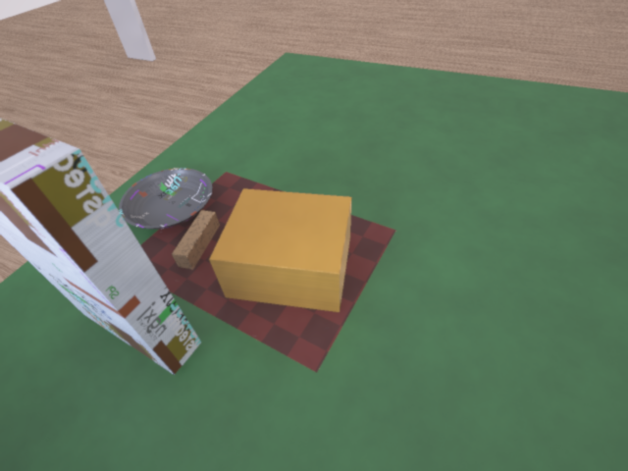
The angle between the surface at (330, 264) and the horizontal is 0 deg.
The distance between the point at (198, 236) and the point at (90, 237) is 221 millimeters.
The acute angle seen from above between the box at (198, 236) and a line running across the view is 76 deg.
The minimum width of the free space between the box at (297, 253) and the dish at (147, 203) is 73 millimeters.
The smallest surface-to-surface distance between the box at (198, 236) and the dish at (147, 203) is 5 millimeters.
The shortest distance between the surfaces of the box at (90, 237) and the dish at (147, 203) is 83 millimeters.
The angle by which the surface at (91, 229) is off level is 90 deg.
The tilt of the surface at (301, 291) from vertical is 0 deg.
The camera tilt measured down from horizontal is 47 deg.
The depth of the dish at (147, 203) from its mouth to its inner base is 20 millimeters.
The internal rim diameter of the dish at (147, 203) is 123 millimeters.
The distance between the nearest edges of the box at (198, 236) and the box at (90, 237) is 63 millimeters.
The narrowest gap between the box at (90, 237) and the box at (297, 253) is 56 millimeters.
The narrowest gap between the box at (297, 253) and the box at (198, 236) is 49 millimeters.
